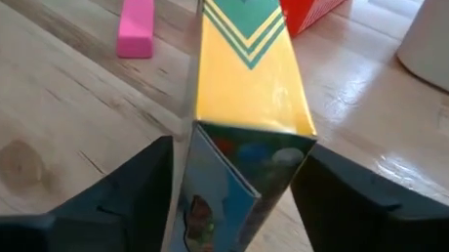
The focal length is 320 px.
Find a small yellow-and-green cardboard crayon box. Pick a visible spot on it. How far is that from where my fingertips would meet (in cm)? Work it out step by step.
Where the fingertips would meet: pixel (234, 147), depth ~ 10.9 cm
Small yellow-and-green cardboard crayon box: pixel (249, 82), depth ~ 7.5 cm
Ahead = object depth - fingertip depth = 7.5 - 10.9 = -3.4 cm
Right of the fingertips ~ 0.0 cm
Down from the fingertips ~ -2.1 cm
Total distance = sqrt(ahead**2 + right**2 + down**2) = sqrt((-3.4)**2 + 0.0**2 + (-2.1)**2) = 4.0 cm
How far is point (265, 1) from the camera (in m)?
0.10
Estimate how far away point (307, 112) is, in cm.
7.1
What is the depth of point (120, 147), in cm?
14.7
